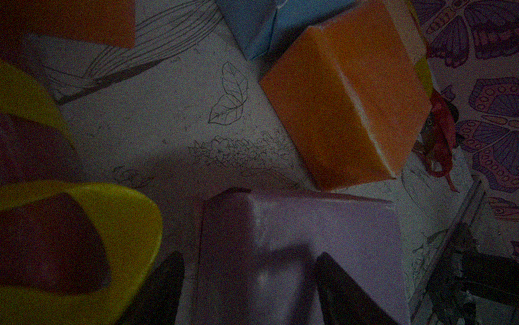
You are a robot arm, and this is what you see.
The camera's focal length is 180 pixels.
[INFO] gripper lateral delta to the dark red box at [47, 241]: 63 mm left
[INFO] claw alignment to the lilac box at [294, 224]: 22 mm right, then 18 mm up
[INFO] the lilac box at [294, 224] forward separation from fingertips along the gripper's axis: 6 mm
